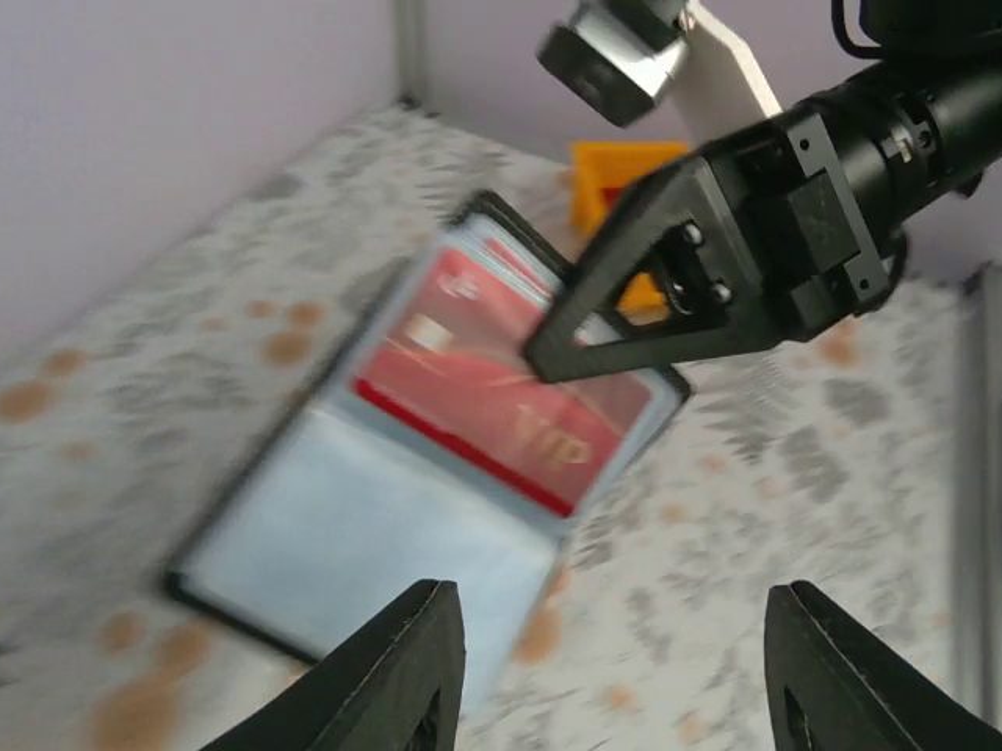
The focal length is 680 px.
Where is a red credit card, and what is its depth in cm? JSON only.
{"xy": [445, 376], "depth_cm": 21.3}
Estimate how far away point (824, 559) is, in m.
0.492
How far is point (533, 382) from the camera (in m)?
0.222
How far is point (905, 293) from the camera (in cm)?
71.1
